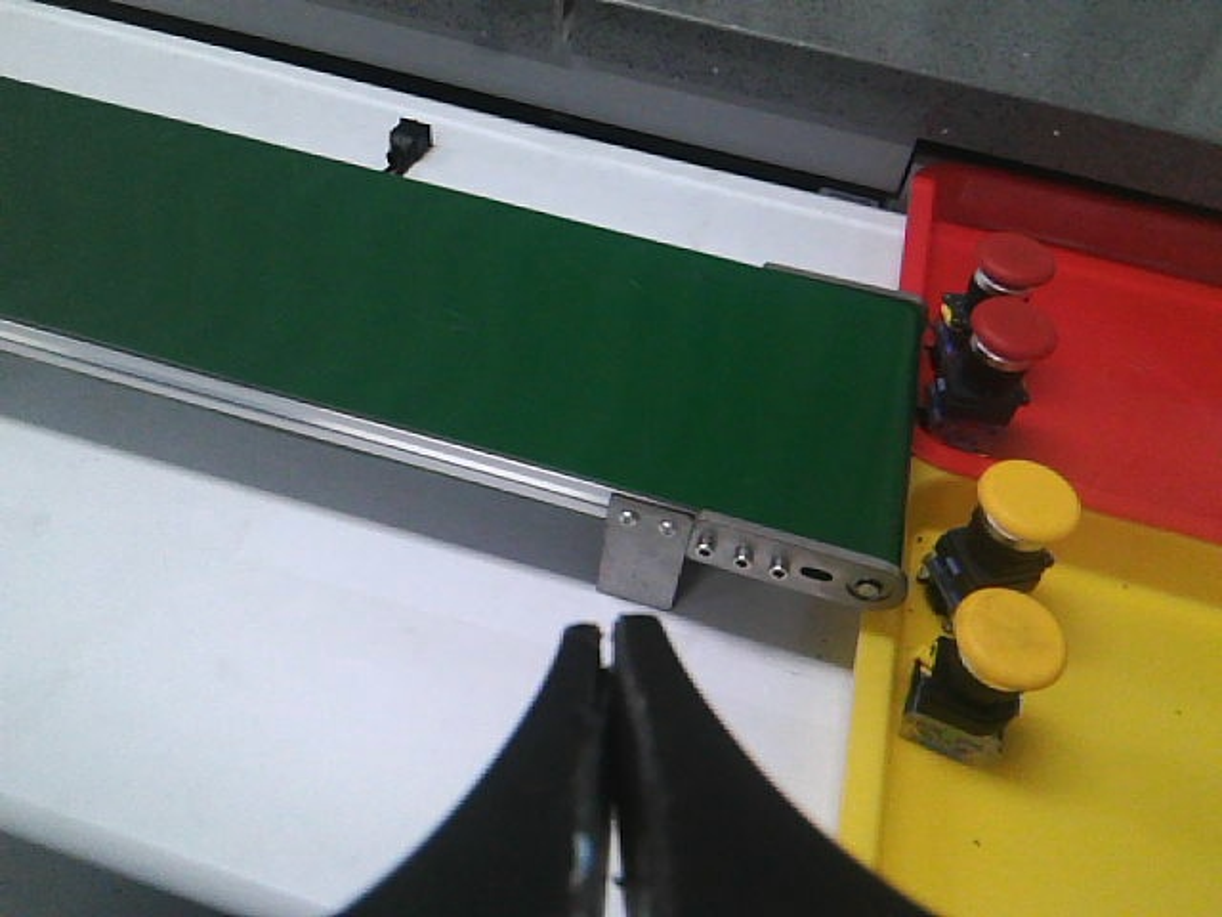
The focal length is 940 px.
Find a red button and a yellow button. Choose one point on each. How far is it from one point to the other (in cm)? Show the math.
Red button: pixel (1016, 262), depth ≈ 44.8 cm
Yellow button: pixel (1012, 640), depth ≈ 32.0 cm
Difference across the image ≈ 16.1 cm
Depth difference = 44.8 - 32.0 = 12.8 cm
Straight-line distance = sqrt(difference across the image^2 + depth difference^2) = sqrt(16.1^2 + 12.8^2) = 20.6 cm
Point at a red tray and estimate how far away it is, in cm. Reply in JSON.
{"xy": [1121, 415], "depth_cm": 49.4}
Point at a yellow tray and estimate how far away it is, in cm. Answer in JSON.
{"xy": [1096, 812], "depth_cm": 35.9}
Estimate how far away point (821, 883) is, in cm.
6.3
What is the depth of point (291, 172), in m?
0.458
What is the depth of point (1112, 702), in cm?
38.9
